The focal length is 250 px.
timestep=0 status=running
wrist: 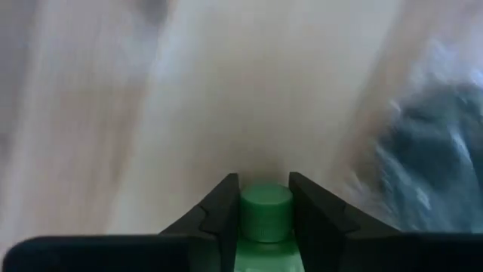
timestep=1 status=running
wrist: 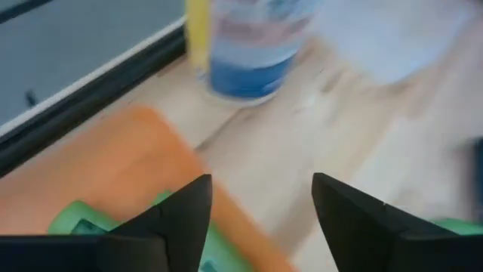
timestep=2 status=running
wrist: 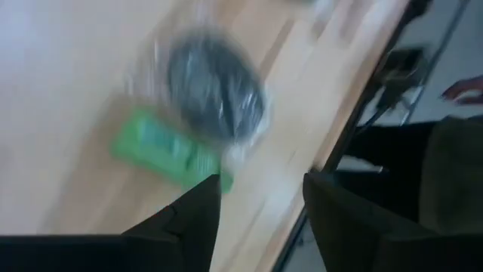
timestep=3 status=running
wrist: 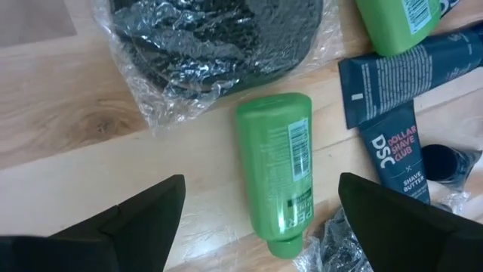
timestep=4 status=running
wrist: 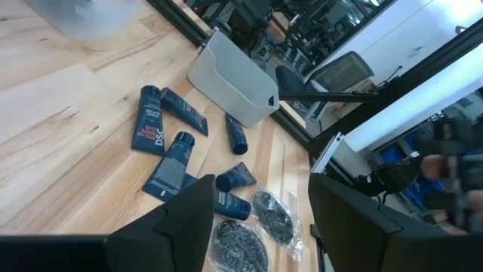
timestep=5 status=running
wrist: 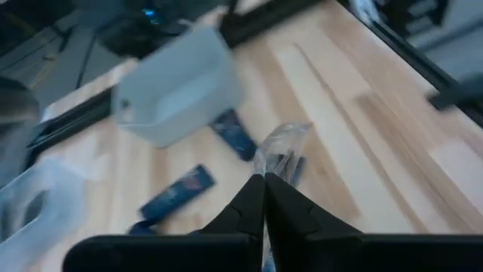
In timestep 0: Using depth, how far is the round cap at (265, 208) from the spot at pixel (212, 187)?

1.6 inches.

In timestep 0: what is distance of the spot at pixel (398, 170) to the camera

4.6 inches.

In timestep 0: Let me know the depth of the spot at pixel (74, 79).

3.9 inches.

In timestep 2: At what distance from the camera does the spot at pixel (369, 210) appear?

2.7 inches.

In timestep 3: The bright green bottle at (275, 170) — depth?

4.7 inches.

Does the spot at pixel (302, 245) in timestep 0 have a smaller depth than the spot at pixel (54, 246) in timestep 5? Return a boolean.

True

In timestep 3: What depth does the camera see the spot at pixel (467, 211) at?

10.8 inches.

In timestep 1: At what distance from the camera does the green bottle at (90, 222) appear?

6.8 inches.

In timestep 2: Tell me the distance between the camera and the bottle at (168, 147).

7.0 inches.

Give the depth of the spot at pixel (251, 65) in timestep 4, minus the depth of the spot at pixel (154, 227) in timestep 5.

10.6 inches.

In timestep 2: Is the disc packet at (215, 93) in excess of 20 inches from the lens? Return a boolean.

False

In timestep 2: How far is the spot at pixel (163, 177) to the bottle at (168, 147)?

1.6 inches.

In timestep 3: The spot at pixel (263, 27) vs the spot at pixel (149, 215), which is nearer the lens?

The spot at pixel (149, 215).

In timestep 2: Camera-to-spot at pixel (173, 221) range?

2.5 inches.

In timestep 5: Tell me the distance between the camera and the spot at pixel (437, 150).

9.6 inches.

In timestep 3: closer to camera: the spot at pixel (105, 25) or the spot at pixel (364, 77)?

The spot at pixel (105, 25).

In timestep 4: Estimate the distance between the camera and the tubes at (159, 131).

13.3 inches.

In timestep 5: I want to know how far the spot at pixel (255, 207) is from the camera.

2.9 inches.

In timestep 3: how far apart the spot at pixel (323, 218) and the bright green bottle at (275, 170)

3.6 inches.

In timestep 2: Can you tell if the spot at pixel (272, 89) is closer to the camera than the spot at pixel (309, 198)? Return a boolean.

False

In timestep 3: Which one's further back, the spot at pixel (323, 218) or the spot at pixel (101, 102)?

The spot at pixel (323, 218).

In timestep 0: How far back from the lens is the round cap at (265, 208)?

3.3 inches.

